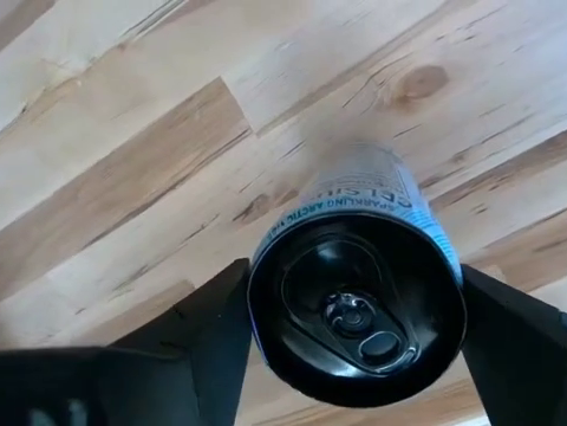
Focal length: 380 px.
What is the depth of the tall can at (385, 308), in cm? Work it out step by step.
True size ≈ 5.5 cm
Edges: (281, 216), (448, 363)
Size in pixels = sqrt((448 - 281)^2 + (363 - 216)^2) = 222 px
Distance = focal length * true size / size in pixels = 380 * 5.5 / 222 = 9.4 cm
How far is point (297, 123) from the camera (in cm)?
23.7
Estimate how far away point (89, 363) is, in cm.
3.9
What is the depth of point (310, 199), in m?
0.099
